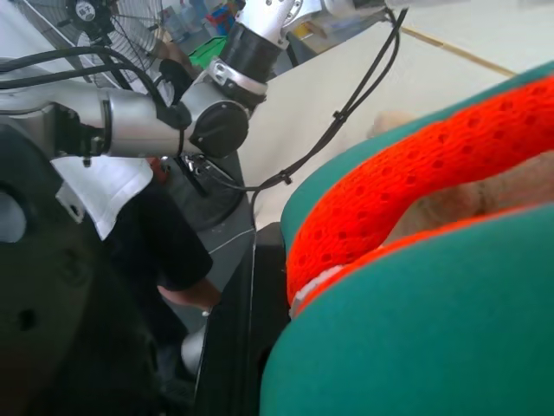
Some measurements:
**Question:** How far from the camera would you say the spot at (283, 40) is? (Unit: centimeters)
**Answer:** 32.1 cm

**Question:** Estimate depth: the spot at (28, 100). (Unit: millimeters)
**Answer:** 245 mm

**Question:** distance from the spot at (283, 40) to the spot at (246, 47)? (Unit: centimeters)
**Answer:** 3.6 cm

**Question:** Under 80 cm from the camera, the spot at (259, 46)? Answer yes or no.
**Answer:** yes

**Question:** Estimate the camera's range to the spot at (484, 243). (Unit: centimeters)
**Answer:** 4.7 cm

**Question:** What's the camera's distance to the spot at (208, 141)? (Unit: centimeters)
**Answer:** 33.8 cm

